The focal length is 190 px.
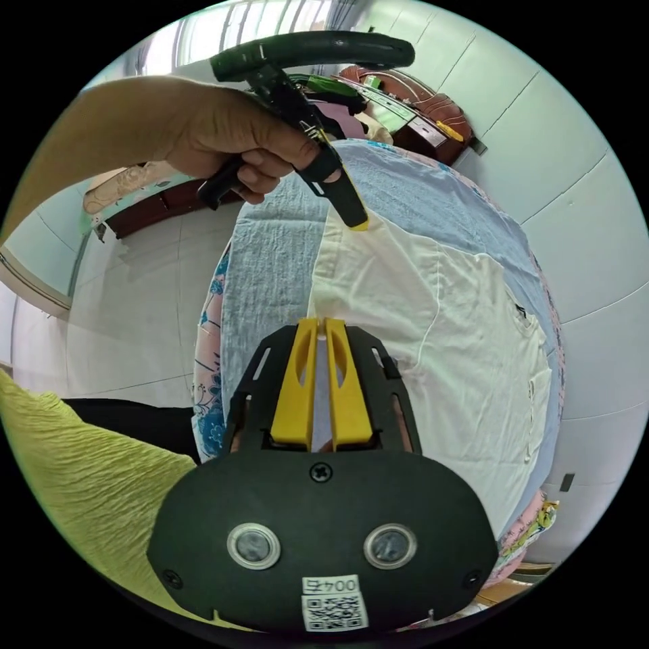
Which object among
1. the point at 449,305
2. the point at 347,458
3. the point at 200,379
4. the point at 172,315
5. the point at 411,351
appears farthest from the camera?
the point at 172,315

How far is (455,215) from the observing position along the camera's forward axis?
13.37 inches

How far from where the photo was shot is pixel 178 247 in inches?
37.37

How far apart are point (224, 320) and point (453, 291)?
12.93 inches

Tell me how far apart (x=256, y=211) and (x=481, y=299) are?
40.8 centimetres

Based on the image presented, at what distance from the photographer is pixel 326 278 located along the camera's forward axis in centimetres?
22.1

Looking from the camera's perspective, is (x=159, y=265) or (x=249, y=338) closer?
(x=249, y=338)

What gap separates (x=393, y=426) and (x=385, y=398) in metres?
0.01

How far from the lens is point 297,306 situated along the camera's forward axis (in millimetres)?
207

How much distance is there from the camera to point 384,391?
74 mm

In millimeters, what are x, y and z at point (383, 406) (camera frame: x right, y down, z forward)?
(24, 30, 69)

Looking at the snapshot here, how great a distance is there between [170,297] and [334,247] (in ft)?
3.67

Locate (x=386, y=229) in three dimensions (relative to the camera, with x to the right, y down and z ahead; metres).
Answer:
(0.099, -0.155, 0.259)

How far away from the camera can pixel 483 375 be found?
24.2cm

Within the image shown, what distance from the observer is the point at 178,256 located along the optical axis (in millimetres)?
939

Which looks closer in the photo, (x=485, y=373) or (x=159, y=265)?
(x=485, y=373)

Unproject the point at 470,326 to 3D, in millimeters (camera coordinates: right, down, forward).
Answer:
(244, -8, 256)

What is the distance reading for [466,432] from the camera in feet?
0.70

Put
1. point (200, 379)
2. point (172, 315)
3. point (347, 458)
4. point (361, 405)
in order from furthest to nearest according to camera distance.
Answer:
point (172, 315), point (200, 379), point (361, 405), point (347, 458)

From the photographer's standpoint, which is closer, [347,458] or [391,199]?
[347,458]

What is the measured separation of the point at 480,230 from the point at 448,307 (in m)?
0.34

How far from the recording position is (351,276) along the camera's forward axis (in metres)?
0.23

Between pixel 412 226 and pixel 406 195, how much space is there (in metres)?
0.10
